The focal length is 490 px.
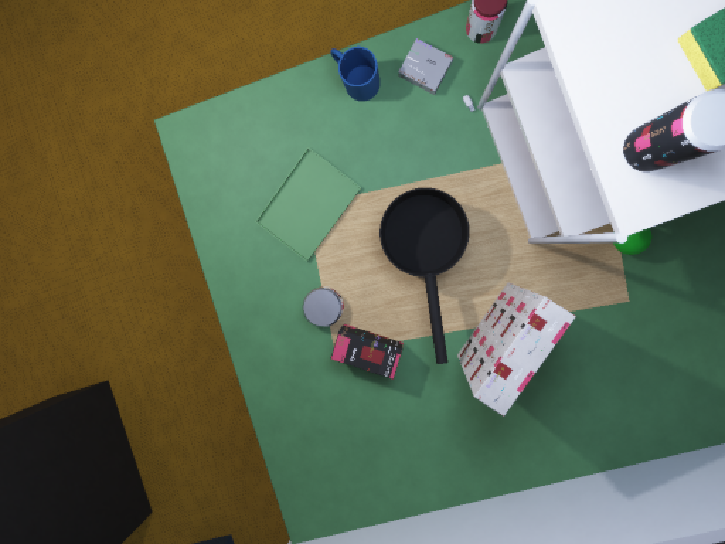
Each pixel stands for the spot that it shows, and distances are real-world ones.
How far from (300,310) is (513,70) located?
61.8cm

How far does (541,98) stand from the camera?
0.785 meters

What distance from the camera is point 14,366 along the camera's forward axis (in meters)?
2.103

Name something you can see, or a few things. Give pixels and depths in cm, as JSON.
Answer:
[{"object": "box", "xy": [367, 350], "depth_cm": 99.3}, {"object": "pot", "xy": [425, 244], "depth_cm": 103.8}, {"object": "jar", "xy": [486, 12], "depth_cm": 88.5}]

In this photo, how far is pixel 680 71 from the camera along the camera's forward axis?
565mm

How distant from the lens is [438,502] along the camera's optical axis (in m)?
1.069

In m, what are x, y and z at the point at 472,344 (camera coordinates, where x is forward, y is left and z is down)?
(0.979, -0.217, 0.144)

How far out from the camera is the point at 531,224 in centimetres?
100.4

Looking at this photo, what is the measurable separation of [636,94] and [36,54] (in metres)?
2.295

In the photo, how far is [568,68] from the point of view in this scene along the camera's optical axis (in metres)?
0.576

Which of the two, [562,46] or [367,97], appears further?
[367,97]

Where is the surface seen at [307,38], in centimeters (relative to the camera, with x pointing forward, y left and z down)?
(190.2, 20.8, -88.7)

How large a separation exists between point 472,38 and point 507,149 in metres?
0.230

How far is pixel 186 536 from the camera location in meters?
2.065

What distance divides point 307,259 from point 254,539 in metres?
1.541

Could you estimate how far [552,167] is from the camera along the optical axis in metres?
0.789
